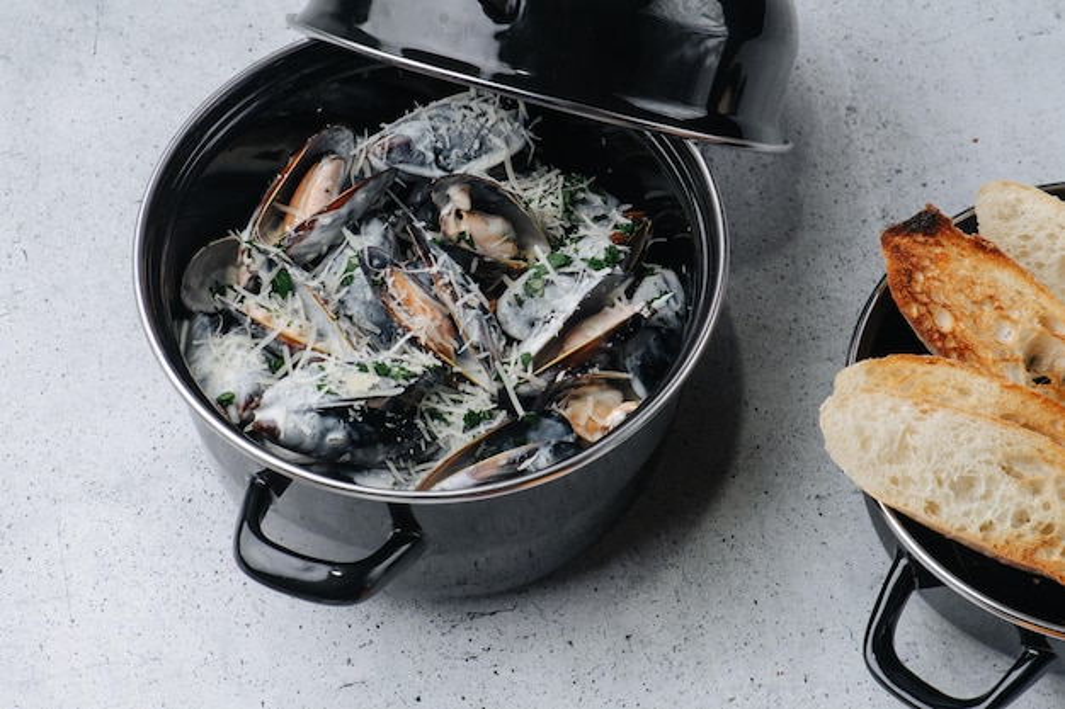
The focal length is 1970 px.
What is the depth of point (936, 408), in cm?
55.9
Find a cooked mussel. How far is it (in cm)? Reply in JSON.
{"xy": [449, 136], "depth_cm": 63.2}
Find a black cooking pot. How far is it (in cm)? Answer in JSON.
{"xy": [324, 495], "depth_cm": 56.6}
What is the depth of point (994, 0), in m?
0.740
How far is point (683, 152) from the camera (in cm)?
61.5
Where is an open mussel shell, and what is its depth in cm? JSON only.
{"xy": [506, 453], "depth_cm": 58.1}
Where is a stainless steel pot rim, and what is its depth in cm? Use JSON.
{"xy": [475, 493], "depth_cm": 54.9}
